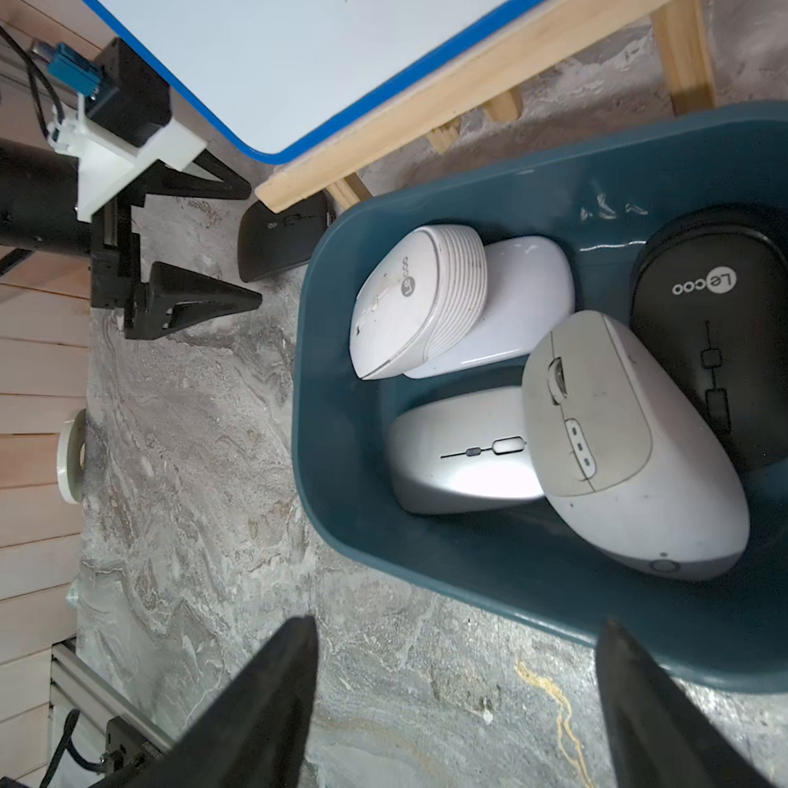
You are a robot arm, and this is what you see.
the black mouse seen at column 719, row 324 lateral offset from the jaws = Right by 4 inches
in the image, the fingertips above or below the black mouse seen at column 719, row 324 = Below
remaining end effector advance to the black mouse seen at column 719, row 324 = 4 inches
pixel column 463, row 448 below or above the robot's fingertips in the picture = Above
